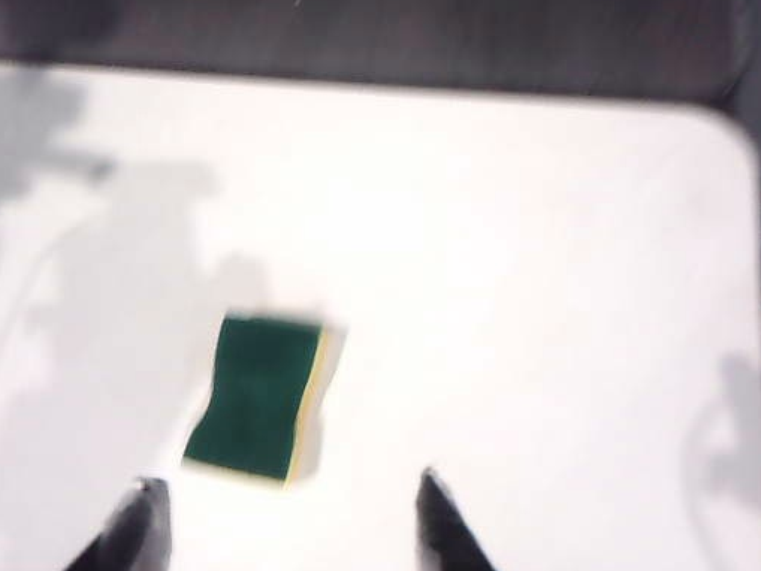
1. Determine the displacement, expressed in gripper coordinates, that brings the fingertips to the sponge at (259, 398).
6.2 cm to the left, 25.2 cm down, 25.0 cm forward.
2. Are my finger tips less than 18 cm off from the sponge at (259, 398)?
No.
